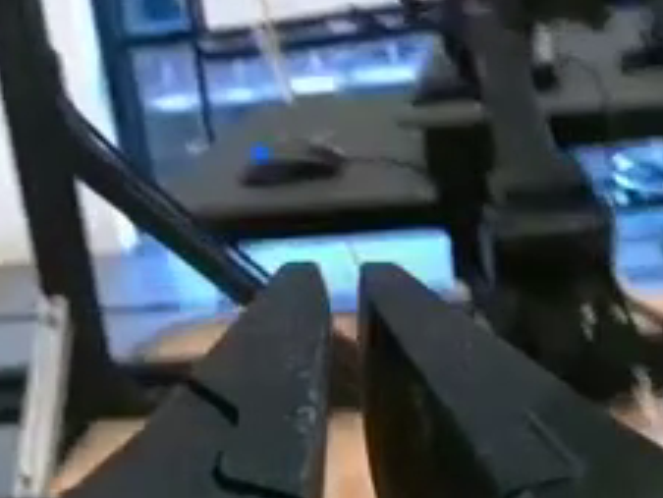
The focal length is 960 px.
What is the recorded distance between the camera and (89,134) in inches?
28.08

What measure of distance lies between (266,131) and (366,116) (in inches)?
5.60

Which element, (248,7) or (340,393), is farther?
(248,7)

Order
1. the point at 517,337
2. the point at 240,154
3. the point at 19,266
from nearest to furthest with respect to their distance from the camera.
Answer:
1. the point at 517,337
2. the point at 240,154
3. the point at 19,266

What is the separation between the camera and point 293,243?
1089 mm

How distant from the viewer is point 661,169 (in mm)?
3406

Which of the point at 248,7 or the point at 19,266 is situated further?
the point at 19,266

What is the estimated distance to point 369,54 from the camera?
10.215 feet

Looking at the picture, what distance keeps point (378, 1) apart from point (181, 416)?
10.125ft

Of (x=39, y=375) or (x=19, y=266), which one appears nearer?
(x=39, y=375)

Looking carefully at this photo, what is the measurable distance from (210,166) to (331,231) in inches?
9.13

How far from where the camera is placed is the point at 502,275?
0.70m

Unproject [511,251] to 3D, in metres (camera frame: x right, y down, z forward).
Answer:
(0.122, 0.000, 0.676)

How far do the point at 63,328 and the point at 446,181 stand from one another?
476 millimetres

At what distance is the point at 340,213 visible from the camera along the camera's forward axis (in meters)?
1.06

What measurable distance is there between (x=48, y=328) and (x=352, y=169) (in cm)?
48.8

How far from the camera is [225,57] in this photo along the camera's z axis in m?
3.20

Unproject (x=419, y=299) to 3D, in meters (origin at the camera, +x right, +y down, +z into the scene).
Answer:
(0.008, 0.005, 0.095)

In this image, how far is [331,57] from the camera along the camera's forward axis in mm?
3132

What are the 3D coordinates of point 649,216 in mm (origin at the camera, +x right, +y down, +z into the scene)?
(1059, -119, 3300)

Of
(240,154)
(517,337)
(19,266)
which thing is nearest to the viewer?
(517,337)

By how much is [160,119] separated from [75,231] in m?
2.96

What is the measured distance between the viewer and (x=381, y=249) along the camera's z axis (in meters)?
1.10
